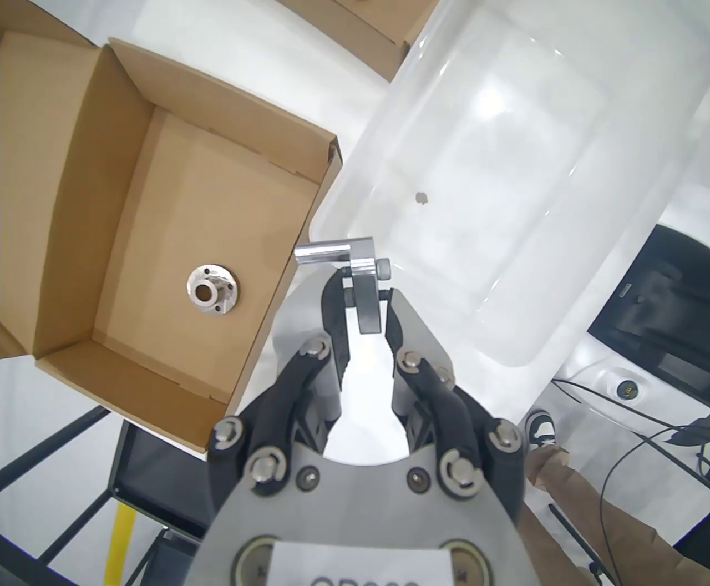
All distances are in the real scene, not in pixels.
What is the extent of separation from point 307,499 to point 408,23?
1.176 ft

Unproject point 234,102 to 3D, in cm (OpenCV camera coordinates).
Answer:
(-9.3, -15.3, 20.2)

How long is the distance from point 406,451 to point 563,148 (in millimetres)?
392

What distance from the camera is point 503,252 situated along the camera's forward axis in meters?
0.280

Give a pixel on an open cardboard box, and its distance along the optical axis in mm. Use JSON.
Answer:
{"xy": [72, 183], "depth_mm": 224}

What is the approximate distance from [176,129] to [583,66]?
42.2 centimetres

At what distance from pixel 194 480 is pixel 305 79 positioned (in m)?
0.789

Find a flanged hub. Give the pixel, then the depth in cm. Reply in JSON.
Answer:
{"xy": [212, 289], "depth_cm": 27.4}

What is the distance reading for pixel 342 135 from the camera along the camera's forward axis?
0.262 metres

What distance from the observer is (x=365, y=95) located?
25.4 cm

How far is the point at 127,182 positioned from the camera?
273 mm

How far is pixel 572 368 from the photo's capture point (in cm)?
59.2

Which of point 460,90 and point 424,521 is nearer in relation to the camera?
point 424,521

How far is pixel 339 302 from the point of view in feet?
0.400

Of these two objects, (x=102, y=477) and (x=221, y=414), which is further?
(x=102, y=477)

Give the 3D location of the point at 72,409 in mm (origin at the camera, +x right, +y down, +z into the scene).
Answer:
(-1091, 445, 955)

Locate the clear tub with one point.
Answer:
(510, 326)

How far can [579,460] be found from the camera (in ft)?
3.384

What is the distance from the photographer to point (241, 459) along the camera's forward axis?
0.215ft

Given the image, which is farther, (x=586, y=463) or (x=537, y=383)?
(x=586, y=463)
